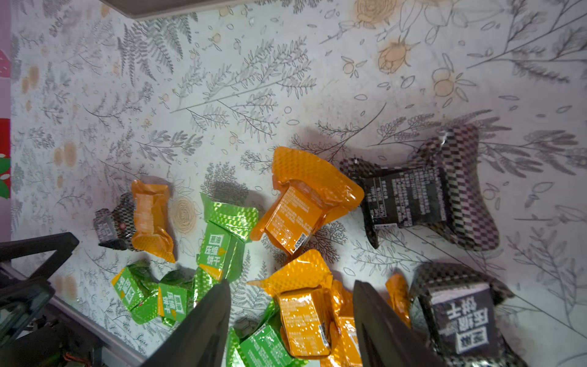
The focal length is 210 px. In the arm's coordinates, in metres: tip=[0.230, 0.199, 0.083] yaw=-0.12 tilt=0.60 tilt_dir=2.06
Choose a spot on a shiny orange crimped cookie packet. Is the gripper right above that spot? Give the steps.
Shiny orange crimped cookie packet: at (151, 240)
Where the gripper would land: (320, 256)
Gap right in the picture ≈ -0.195 m
Gap up in the picture ≈ -0.011 m, after correcting for the viewing angle (in raw pixels, the point is above the landing spot)
Picture right, in the arm's axes = (cos(yaw), sin(yaw)) = (cos(-0.12), sin(-0.12)) = (0.993, -0.120)
Picture up, in the arm's axes = (-sin(yaw), cos(yaw)) = (0.120, 0.993)
Move = gap right × picture right + gap up × picture up = -0.195 × (0.993, -0.120) + (-0.011) × (0.120, 0.993) = (-0.195, 0.012) m
Target = tip + move = (0.230, 0.199) + (-0.195, 0.012) = (0.035, 0.211) m
Length of the move = √((-0.195)² + 0.012²) = 0.195 m
Lined up (within 0.02 m)? 0.195 ≥ 0.02, so no
